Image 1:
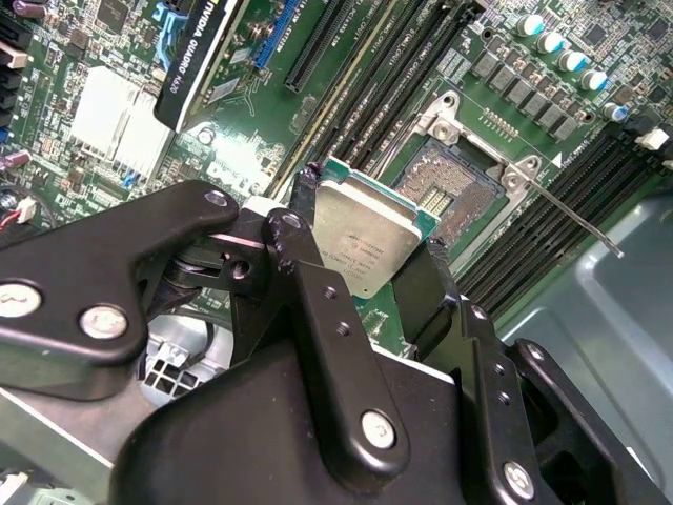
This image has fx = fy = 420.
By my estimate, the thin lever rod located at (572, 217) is 22 cm from the camera.
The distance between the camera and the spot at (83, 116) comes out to 20 cm.
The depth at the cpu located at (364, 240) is 15 cm.
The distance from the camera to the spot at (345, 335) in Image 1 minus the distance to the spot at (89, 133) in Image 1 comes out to -13 cm.
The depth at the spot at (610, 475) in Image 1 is 9 cm.
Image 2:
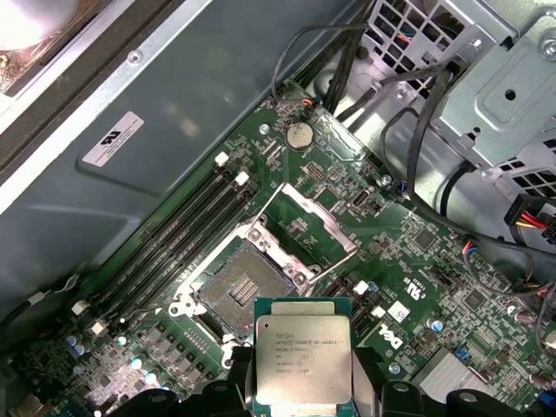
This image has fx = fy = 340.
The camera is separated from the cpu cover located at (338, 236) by 26 cm.
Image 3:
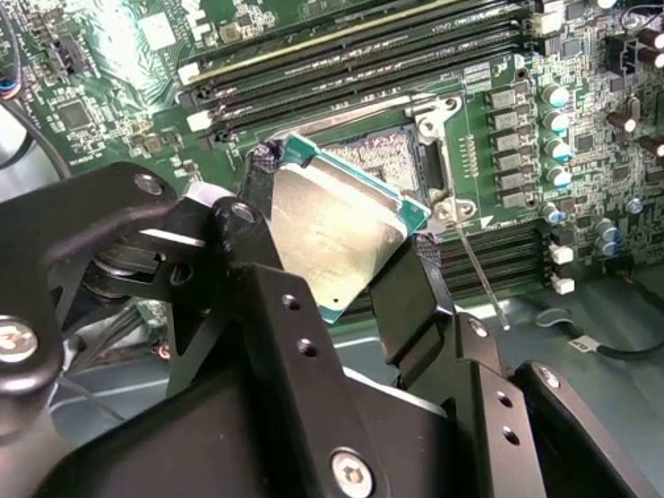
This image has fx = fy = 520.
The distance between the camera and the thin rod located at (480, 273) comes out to 29 cm.
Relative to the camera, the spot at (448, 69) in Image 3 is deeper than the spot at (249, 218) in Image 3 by 11 cm.
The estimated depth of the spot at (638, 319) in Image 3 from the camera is 27 cm.
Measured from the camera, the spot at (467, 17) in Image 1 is 18 cm away.
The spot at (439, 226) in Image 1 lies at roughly 23 cm from the camera.
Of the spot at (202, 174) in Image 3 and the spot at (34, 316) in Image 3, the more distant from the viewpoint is the spot at (202, 174) in Image 3.
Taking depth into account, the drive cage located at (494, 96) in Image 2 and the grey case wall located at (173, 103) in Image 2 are 17 cm apart.
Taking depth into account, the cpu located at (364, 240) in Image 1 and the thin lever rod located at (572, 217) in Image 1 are 14 cm apart.
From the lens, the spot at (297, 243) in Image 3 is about 15 cm away.
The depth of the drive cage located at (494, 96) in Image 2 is 18 cm.
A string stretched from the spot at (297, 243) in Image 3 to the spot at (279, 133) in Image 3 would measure 11 cm.
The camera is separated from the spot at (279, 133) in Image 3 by 24 cm.
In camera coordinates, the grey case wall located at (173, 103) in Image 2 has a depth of 17 cm.
